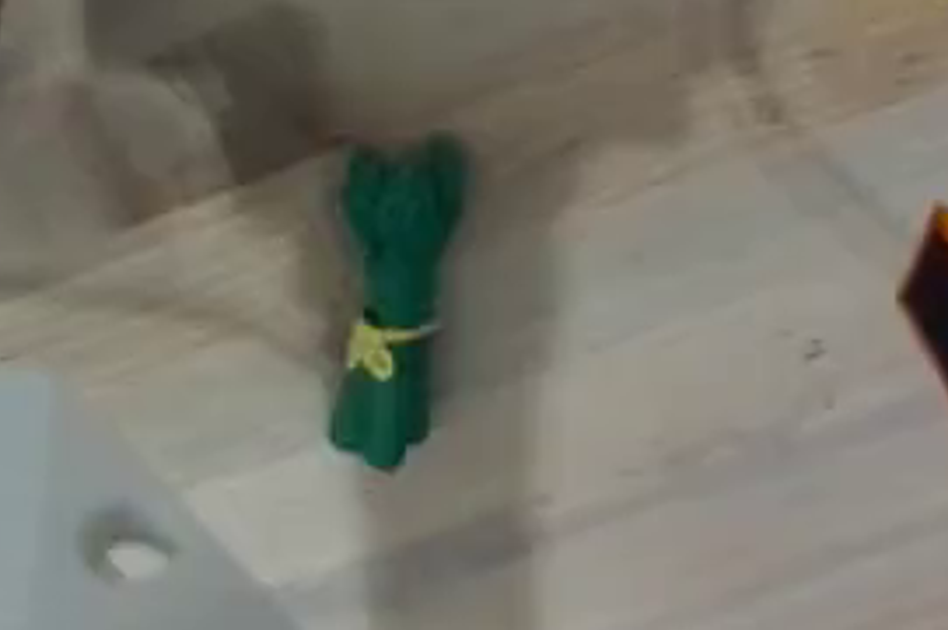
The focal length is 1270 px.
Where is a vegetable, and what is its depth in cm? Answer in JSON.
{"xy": [386, 302], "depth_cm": 36.3}
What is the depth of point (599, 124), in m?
0.37
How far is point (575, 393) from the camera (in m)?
0.39
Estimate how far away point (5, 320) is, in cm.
37.4
